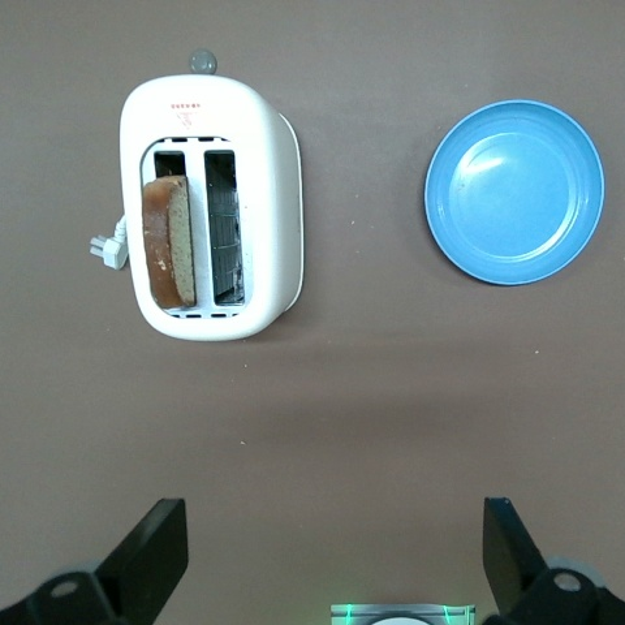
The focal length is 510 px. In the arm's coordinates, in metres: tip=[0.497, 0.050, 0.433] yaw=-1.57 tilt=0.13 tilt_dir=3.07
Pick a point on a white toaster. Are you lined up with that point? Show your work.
White toaster: pixel (206, 130)
Where the gripper would land: (363, 289)
Offset right in the picture ≈ -0.120 m
Offset up in the picture ≈ 0.158 m
Picture right, in the arm's axes = (cos(yaw), sin(yaw)) = (cos(-1.57), sin(-1.57)) = (0.001, -1.000)
Picture up, in the arm's axes = (-sin(yaw), cos(yaw)) = (1.000, 0.001)
Move = offset right × picture right + offset up × picture up = -0.120 × (0.001, -1.000) + 0.158 × (1.000, 0.001) = (0.158, 0.120) m
Goal = tip + move = (0.497, 0.050) + (0.158, 0.120) = (0.655, 0.170) m
Distance to move = √(0.158² + 0.120²) = 0.198 m
Lined up (within 0.02 m)? 0.198 ≥ 0.02, so no
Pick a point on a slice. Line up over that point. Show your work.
Slice: pixel (166, 215)
Where the gripper would land: (363, 289)
Offset right in the picture ≈ -0.138 m
Offset up in the picture ≈ 0.093 m
Picture right, in the arm's axes = (cos(yaw), sin(yaw)) = (cos(-1.57), sin(-1.57)) = (0.001, -1.000)
Picture up, in the arm's axes = (-sin(yaw), cos(yaw)) = (1.000, 0.001)
Move = offset right × picture right + offset up × picture up = -0.138 × (0.001, -1.000) + 0.093 × (1.000, 0.001) = (0.093, 0.138) m
Goal = tip + move = (0.497, 0.050) + (0.093, 0.138) = (0.590, 0.188) m
Distance to move = √(0.093² + 0.138²) = 0.166 m
Lined up before moving (within 0.02 m)? 0.166 ≥ 0.02, so no
